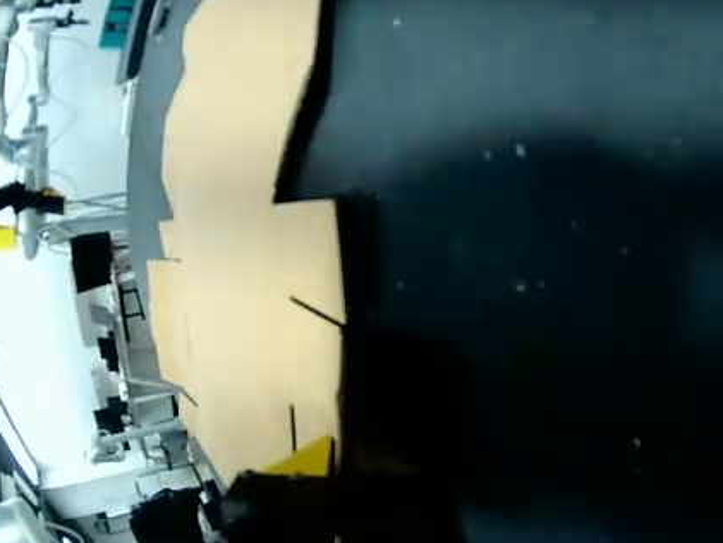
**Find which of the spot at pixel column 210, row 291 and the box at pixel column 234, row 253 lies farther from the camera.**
The spot at pixel column 210, row 291

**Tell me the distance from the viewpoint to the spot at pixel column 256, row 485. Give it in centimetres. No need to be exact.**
7 centimetres

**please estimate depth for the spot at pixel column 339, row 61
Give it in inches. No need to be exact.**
4 inches

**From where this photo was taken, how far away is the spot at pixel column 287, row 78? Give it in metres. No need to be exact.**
0.13 metres

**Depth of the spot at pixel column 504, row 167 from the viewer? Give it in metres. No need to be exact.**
0.08 metres

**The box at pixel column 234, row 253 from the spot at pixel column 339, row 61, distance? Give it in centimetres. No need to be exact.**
11 centimetres

